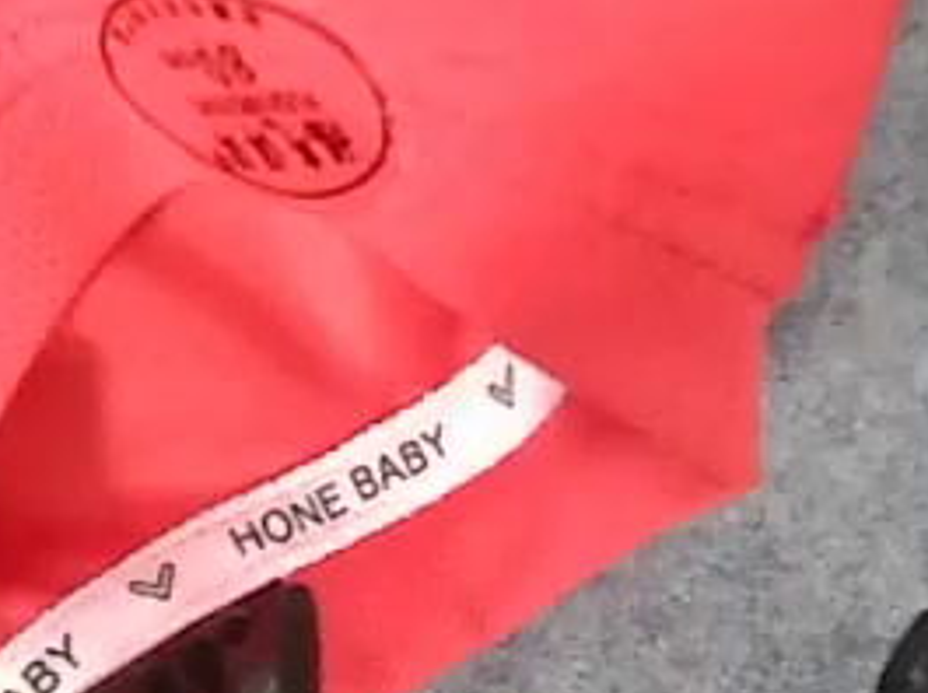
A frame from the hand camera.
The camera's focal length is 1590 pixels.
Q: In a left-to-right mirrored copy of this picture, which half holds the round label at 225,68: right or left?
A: right
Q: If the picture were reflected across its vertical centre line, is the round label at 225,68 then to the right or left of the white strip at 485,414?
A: right
